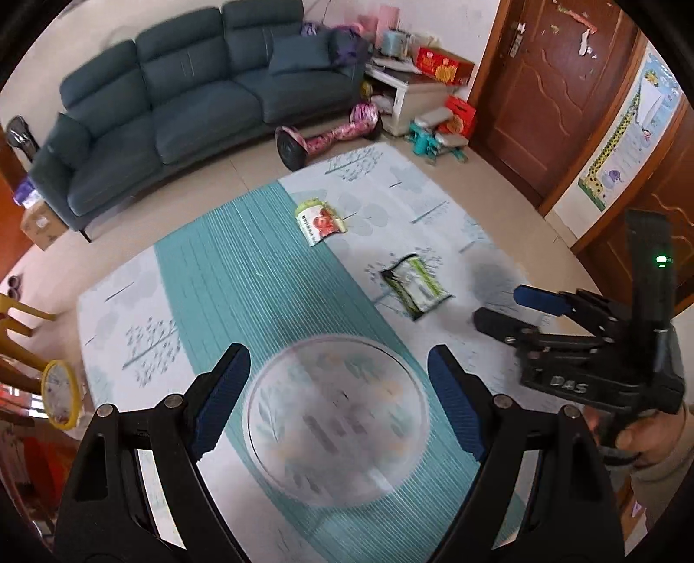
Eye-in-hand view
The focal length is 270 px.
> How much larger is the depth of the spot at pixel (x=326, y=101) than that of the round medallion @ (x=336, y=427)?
123.5 cm
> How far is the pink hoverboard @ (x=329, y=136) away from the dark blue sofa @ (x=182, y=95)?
117.6 cm
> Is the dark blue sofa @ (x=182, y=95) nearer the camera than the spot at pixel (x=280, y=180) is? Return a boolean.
false
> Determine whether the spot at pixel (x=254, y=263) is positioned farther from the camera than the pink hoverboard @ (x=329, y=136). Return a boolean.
false
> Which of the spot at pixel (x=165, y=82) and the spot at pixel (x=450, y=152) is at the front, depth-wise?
the spot at pixel (x=165, y=82)
